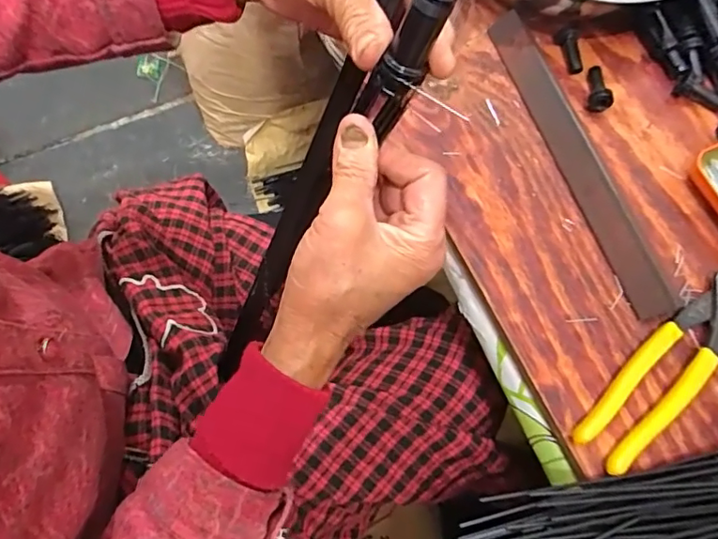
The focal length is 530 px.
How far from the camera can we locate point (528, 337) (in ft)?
1.237

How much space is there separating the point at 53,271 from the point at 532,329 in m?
0.380

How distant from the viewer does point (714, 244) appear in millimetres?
409

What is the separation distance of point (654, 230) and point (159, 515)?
385 mm

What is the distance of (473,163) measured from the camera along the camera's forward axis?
0.421 m

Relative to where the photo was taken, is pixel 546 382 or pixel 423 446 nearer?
pixel 546 382

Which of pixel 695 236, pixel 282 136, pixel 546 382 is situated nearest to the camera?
pixel 546 382

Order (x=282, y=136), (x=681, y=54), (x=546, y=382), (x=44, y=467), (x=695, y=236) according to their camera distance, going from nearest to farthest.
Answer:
(x=44, y=467)
(x=546, y=382)
(x=695, y=236)
(x=681, y=54)
(x=282, y=136)

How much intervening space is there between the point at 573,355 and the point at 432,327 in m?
0.147

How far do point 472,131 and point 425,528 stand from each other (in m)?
0.695

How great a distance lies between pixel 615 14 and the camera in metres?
0.463

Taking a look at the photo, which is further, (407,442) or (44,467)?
(407,442)

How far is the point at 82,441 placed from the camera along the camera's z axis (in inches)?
10.59

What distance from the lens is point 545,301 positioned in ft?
1.269

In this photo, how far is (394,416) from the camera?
44.1 cm

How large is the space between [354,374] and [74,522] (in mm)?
276

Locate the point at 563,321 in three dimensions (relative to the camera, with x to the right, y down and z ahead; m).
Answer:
(0.142, 0.036, 0.382)

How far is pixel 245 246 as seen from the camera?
0.558m

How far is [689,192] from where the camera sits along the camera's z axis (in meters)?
0.424

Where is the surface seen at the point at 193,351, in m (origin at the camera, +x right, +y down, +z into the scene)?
(-0.130, 0.065, 0.411)

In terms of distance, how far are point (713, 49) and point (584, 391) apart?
30.4 cm

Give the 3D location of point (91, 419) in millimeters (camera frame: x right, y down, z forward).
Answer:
(-148, 83, 284)

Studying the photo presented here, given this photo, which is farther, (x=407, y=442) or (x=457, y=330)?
(x=457, y=330)
